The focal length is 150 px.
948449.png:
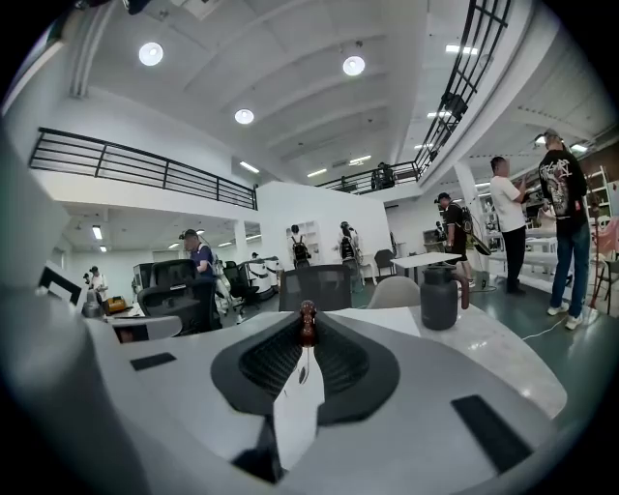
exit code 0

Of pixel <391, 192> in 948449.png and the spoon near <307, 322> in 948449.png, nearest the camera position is the spoon near <307, 322> in 948449.png.
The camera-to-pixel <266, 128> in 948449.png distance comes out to 449 cm.
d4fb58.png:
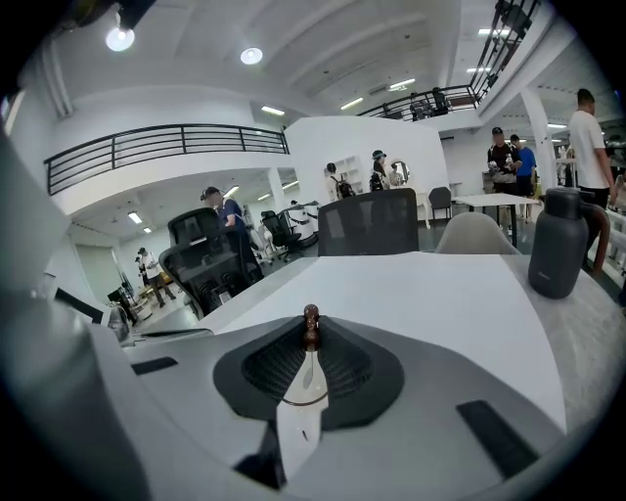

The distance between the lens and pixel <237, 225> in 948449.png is 411 cm.
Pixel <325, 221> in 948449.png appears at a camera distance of 390 cm.
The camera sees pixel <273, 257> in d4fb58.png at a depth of 353 cm.
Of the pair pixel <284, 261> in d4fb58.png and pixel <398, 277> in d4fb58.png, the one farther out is pixel <284, 261> in d4fb58.png.
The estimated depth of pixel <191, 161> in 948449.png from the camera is 308 cm.
